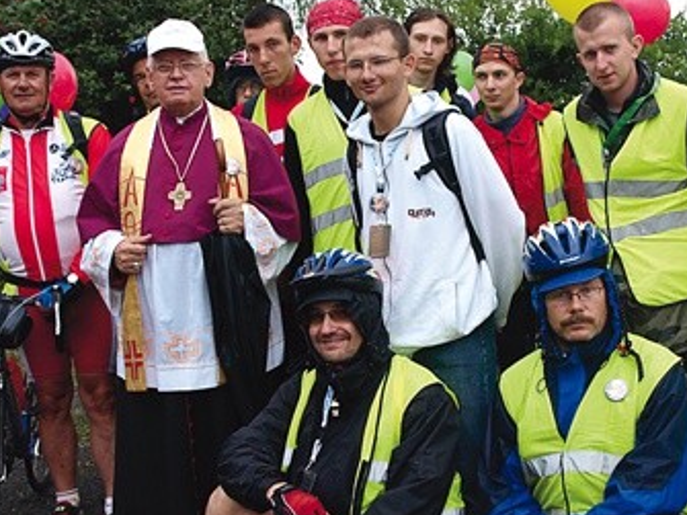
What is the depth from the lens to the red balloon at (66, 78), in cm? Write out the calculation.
Opposite edges: (63, 54), (57, 111)
Physical span across the view ≈ 31.7 cm
Span in the image = √((63 − 57)² + (111 − 54)²) = 57 px
Focal length ≈ 1000 px
Distance = focal length × physical span ÷ span in the image = 1000 × 31.7 ÷ 57 = 556.1 cm
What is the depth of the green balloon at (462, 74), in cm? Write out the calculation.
Opposite edges: (462, 50), (464, 92)
Physical span across the view ≈ 31.1 cm
Span in the image = √((464 − 462)² + (92 − 50)²) = 42 px
Distance = focal length × physical span ÷ span in the image = 1000 × 31.1 ÷ 42 = 740.5 cm
